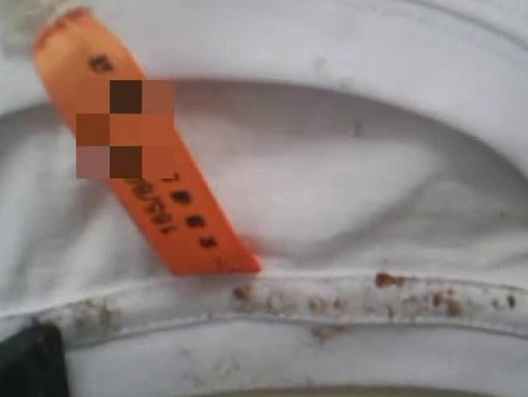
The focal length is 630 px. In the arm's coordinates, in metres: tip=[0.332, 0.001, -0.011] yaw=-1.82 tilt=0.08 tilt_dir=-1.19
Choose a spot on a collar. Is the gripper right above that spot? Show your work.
Collar: at (327, 338)
Where the gripper would land: (318, 365)
Offset right in the image ≈ 0.002 m
Offset up in the image ≈ 0.006 m
Image right, in the arm's axes = (cos(yaw), sin(yaw)) = (cos(-1.82), sin(-1.82)) = (-0.247, -0.969)
Image up, in the arm's axes = (-sin(yaw), cos(yaw)) = (0.969, -0.247)
Move = offset right · image right + offset up · image up = 0.002 · (-0.247, -0.969) + 0.006 · (0.969, -0.247) = (0.005, -0.003) m
Goal = tip + move = (0.332, 0.001) + (0.005, -0.003) = (0.337, -0.002) m
Distance to move = √(0.005² + (-0.003)²) = 0.006 m
Lined up (within 0.02 m)? 0.006 < 0.02, so yes
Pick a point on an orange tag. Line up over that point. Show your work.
Orange tag: at (140, 150)
Where the gripper would land: (318, 365)
Offset right in the image ≈ -0.029 m
Offset up in the image ≈ 0.044 m
Image right, in the arm's axes = (cos(yaw), sin(yaw)) = (cos(-1.82), sin(-1.82)) = (-0.247, -0.969)
Image up, in the arm's axes = (-sin(yaw), cos(yaw)) = (0.969, -0.247)
Move = offset right · image right + offset up · image up = -0.029 · (-0.247, -0.969) + 0.044 · (0.969, -0.247) = (0.050, 0.017) m
Goal = tip + move = (0.332, 0.001) + (0.050, 0.017) = (0.382, 0.018) m
Distance to move = √(0.050² + 0.017²) = 0.053 m
Lined up before moving (within 0.02 m)? 0.053 ≥ 0.02, so no
